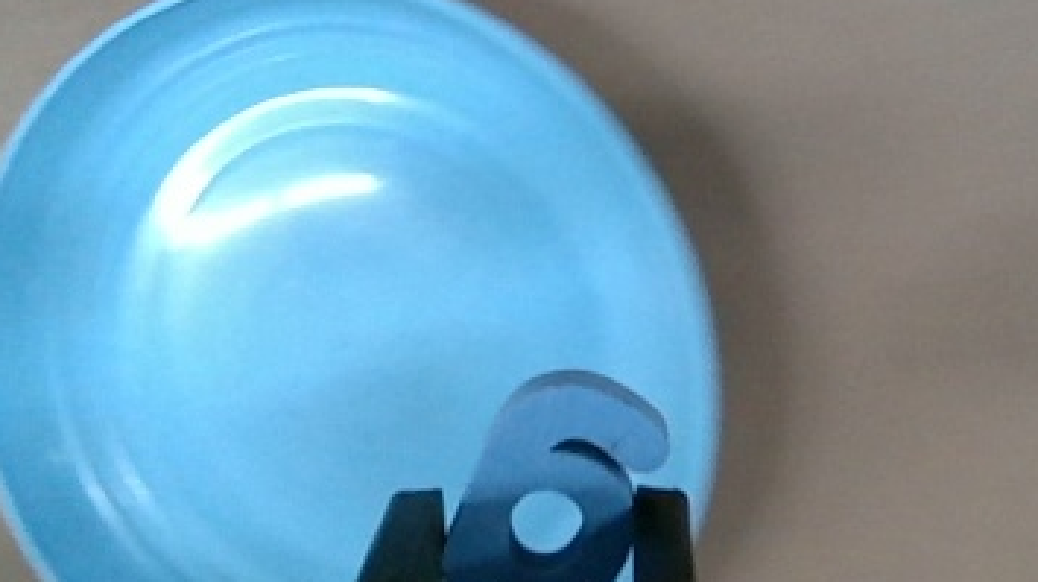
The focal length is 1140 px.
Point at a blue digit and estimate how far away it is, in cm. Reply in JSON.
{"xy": [557, 495], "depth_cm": 14.9}
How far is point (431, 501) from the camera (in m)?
0.154
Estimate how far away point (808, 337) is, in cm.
27.4
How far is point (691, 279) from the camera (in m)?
0.250
